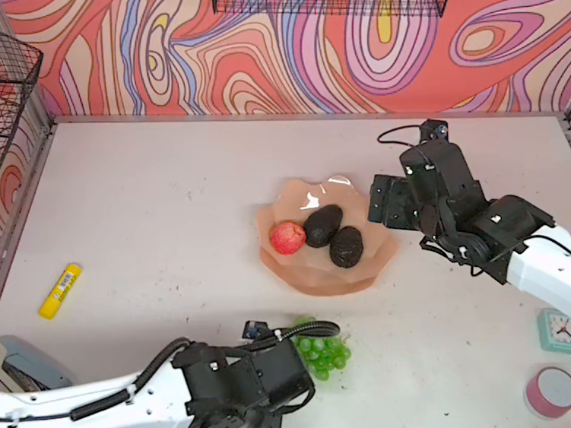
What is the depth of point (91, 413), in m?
0.473
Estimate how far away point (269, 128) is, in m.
1.272
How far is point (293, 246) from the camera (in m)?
0.966
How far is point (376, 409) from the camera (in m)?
0.842
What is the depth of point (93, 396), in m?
0.484
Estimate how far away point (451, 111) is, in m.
1.281
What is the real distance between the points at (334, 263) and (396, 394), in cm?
23.3
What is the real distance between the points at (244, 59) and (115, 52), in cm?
26.5
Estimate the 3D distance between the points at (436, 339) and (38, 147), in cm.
92.1
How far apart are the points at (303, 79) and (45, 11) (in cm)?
52.9
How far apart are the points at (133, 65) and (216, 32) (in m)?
0.196
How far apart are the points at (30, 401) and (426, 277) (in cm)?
68.7
